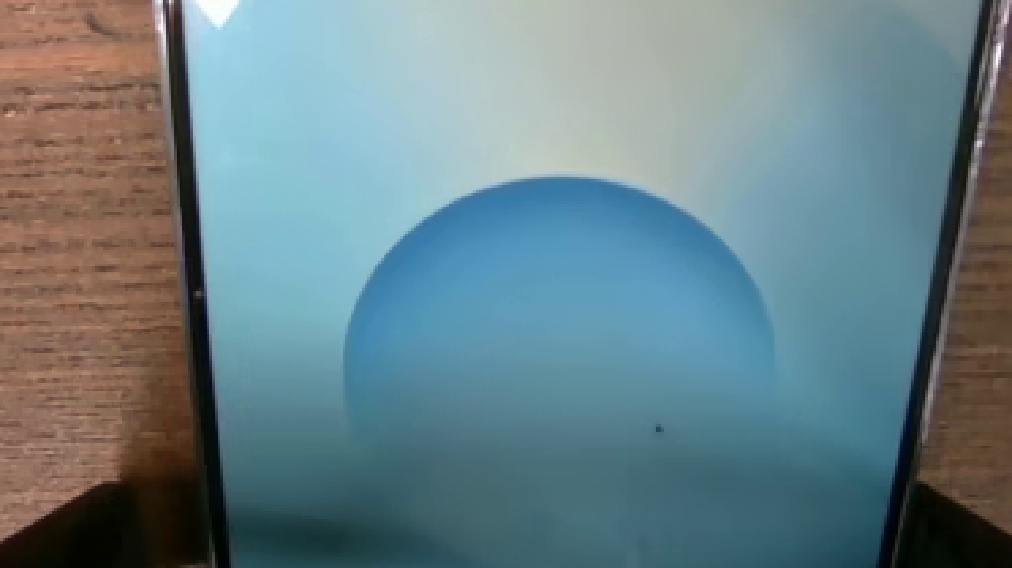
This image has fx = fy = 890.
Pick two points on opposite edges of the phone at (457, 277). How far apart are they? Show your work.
Physical size: about 7.2 cm
Edges: (186, 277), (950, 277)
Apparent size = 950 - 186 = 764 px
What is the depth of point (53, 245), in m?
0.087
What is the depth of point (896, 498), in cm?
9.0
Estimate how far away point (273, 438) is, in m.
0.086
